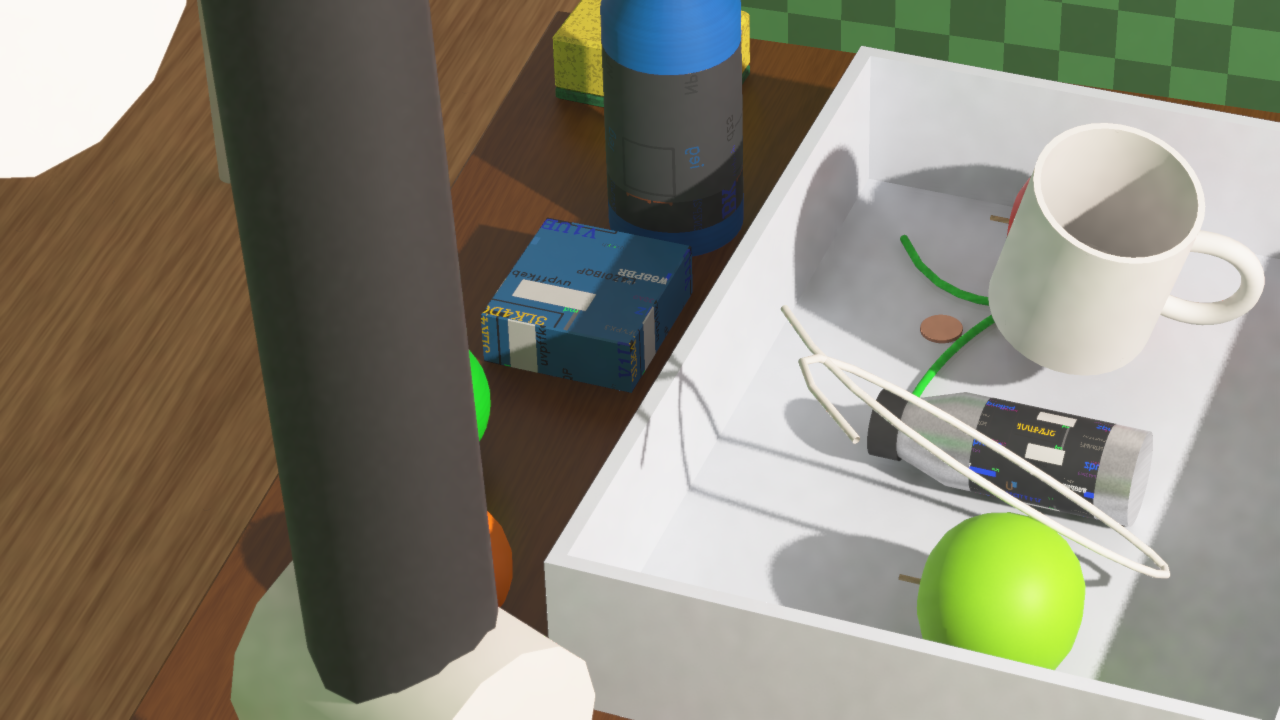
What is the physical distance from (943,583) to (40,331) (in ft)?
6.16

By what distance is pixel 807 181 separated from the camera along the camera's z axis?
1595 mm

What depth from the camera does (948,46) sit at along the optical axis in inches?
81.50

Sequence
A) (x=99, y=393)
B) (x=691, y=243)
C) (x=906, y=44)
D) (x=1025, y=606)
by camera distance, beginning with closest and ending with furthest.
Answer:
1. (x=1025, y=606)
2. (x=691, y=243)
3. (x=906, y=44)
4. (x=99, y=393)

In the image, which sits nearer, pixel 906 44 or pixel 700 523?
pixel 700 523

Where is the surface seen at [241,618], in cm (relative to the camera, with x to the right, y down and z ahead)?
(-16.9, 11.0, 146.1)

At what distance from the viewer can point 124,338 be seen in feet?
10.22

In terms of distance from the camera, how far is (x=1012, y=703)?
132.2 centimetres

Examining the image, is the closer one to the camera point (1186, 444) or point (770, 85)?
point (1186, 444)

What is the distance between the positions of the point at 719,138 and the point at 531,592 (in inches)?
10.59

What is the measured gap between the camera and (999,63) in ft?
6.78

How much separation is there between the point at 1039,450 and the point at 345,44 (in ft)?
1.77

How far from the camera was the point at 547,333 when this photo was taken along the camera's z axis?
1571 mm

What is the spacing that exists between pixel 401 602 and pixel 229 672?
0.29m

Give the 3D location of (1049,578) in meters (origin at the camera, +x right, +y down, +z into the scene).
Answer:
(0.163, 0.087, 1.369)

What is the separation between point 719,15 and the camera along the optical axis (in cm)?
158.8

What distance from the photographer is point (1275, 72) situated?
6.605 ft
